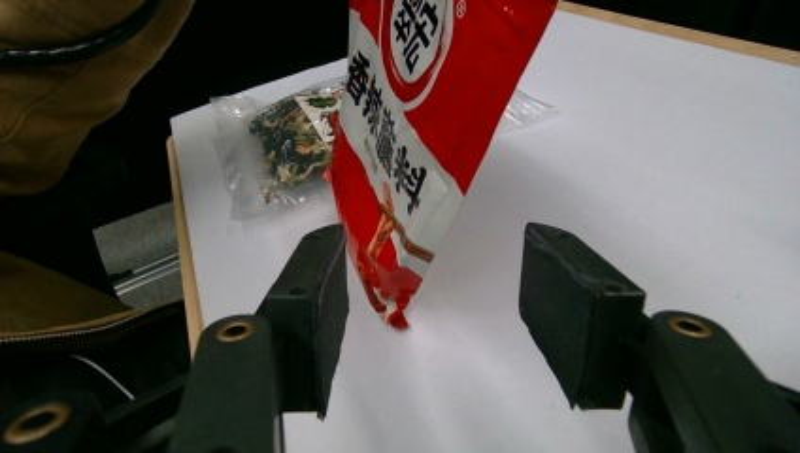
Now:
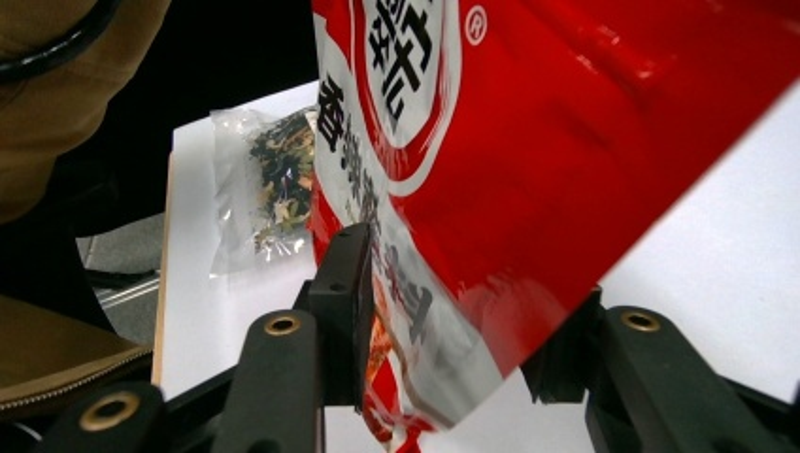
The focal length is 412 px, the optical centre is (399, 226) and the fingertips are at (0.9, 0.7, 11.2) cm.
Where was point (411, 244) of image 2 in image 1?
[416, 138]
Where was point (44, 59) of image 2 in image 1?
[102, 43]
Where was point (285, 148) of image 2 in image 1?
[281, 125]
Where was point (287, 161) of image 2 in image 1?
[284, 134]
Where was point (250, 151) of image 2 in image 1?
[249, 130]
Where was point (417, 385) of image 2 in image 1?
[413, 236]
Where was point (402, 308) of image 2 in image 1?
[405, 192]
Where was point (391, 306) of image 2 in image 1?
[396, 199]
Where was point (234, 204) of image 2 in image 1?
[242, 170]
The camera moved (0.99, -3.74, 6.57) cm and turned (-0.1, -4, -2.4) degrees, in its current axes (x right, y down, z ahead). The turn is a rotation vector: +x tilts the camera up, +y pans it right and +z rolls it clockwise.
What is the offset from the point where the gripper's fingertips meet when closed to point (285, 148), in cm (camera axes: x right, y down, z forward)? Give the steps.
Match in image 1: (281, 125)
Lens distortion: small
Without the rotation = (281, 125) rotated by (0.1, 4, 2.4) degrees = (316, 122)
Parallax in x = 316 − 285 = 31 px
Pixels from centre = 316 − 399 = -83 px
Depth = (focal length × move right − pixels from centre × move ahead) ÷ parallax = (412 × 0.99 − (-83) × 6.57) ÷ 31 = (407.88 − (-545.31)) ÷ 31 = 953.19 ÷ 31 = 30.7 cm
Right of the camera = (x − centre x) × depth ÷ focal length = (285 − 399) × 30.7 ÷ 412 = -8.5 cm
Down from the camera = (y − centre y) × depth ÷ focal length = (148 − 226) × 30.7 ÷ 412 = -5.8 cm
From the fingertips = (right, down, depth) − fingertips = (-8.5, -5.8, 30.7) − (0.9, 0.7, 11.2) = (-9.4, -6.5, 19.5) cm
Between the fingers? no
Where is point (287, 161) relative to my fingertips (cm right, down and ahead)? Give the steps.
Match in image 1: (284, 134)
Lens distortion: small
Without the rotation = (284, 134) rotated by (0.1, 4, 2.4) degrees = (318, 131)
Parallax in x = 318 − 287 = 31 px
Pixels from centre = 318 − 399 = -81 px
Depth = (focal length × move right − pixels from centre × move ahead) ÷ parallax = (412 × 0.99 − (-81) × 6.57) ÷ 31 = (407.88 − (-532.17)) ÷ 31 = 940.05 ÷ 31 = 30.3 cm
Right of the camera = (x − centre x) × depth ÷ focal length = (287 − 399) × 30.3 ÷ 412 = -8.2 cm
Down from the camera = (y − centre y) × depth ÷ focal length = (161 − 226) × 30.3 ÷ 412 = -4.8 cm
From the fingertips = (right, down, depth) − fingertips = (-8.2, -4.8, 30.3) − (0.9, 0.7, 11.2) = (-9.1, -5.5, 19.1) cm
Between the fingers? no
